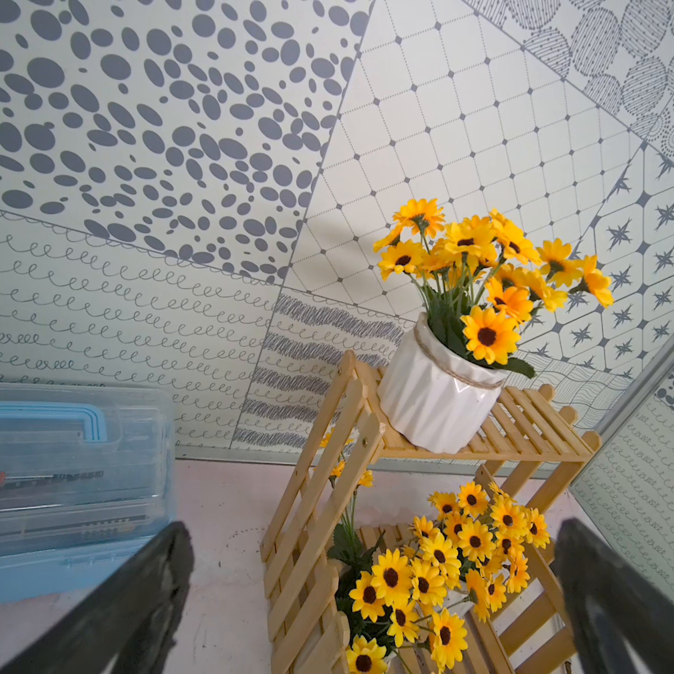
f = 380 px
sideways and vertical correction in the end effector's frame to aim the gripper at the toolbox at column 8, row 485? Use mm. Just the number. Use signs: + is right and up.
[-323, -178]
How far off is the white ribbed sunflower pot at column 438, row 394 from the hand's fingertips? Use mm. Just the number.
195
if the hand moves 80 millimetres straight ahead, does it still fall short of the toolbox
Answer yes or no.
Yes
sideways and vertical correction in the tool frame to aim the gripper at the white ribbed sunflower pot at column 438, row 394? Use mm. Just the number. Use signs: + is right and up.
[49, -82]
